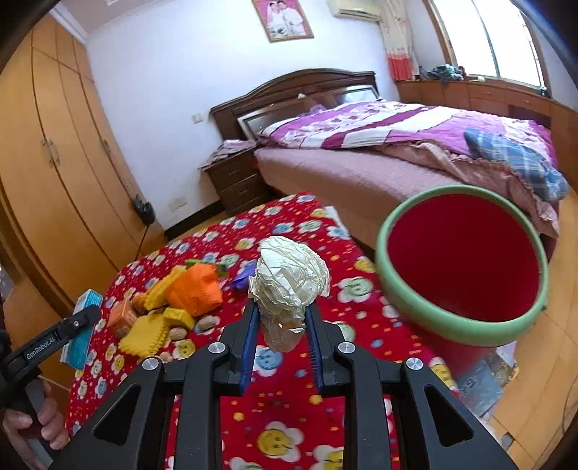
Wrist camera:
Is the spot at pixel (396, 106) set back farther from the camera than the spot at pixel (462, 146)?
Yes.
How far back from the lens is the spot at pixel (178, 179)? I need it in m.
About 1.89 metres from the camera.
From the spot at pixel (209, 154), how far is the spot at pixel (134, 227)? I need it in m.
It's about 1.01 metres.
